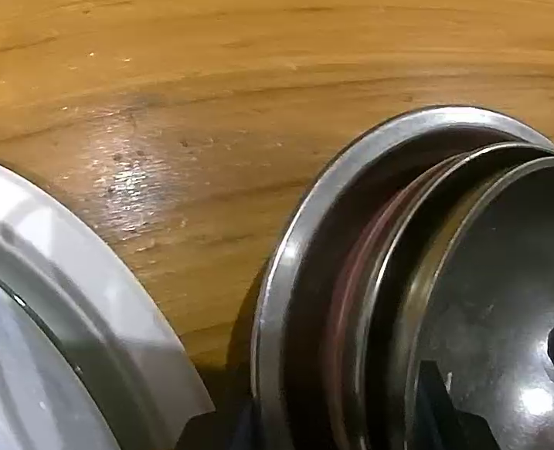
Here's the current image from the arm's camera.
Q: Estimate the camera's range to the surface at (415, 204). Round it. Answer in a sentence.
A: The camera is separated from the surface at (415, 204) by 0.10 metres.
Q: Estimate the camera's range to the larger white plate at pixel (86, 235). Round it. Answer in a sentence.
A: The camera is separated from the larger white plate at pixel (86, 235) by 0.13 metres.
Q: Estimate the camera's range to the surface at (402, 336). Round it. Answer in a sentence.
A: The camera is separated from the surface at (402, 336) by 0.09 metres.
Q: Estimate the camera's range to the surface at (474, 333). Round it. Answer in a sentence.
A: The camera is separated from the surface at (474, 333) by 0.14 metres.
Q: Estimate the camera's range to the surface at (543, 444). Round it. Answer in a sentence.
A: The camera is separated from the surface at (543, 444) by 0.13 metres.
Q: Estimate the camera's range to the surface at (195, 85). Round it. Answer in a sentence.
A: The camera is separated from the surface at (195, 85) by 0.16 metres.
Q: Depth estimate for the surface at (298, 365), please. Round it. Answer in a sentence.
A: The image puts the surface at (298, 365) at a depth of 0.10 metres.
